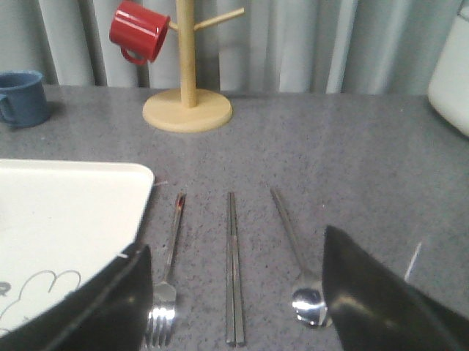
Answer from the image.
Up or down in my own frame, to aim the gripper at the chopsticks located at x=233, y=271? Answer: down
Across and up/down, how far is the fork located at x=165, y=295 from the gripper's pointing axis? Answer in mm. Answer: left 61mm, then down 141mm
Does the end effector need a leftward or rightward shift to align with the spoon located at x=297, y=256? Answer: right
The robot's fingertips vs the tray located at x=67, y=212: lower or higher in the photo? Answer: lower
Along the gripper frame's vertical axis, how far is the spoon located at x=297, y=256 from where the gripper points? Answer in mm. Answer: down 136mm
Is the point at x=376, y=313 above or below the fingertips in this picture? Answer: below
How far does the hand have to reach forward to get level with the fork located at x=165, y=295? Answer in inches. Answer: 6.0in
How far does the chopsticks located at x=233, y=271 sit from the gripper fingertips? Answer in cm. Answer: 23.2cm
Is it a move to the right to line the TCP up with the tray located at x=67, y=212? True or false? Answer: false
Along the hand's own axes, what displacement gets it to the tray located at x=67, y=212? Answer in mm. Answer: left 184mm, then down 114mm, then forward 253mm
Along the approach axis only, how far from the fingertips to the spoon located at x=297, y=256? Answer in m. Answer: 0.204m
